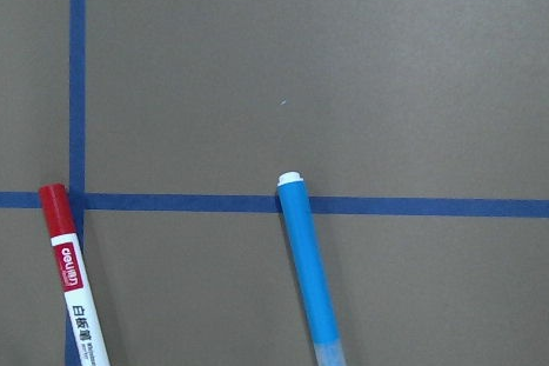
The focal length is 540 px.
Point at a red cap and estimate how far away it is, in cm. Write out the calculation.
Pixel: (54, 199)
Edge pixels: (50, 185), (62, 233)
Size in pixels = sqrt((62 - 50)**2 + (233 - 185)**2) = 49 px
Real size ~ 2.9 cm
Distance from the camera = focal length * real size / size in pixels = 540 * 2.9 / 49 = 32.0 cm
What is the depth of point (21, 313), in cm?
32.5
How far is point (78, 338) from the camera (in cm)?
30.3
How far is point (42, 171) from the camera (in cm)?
32.5
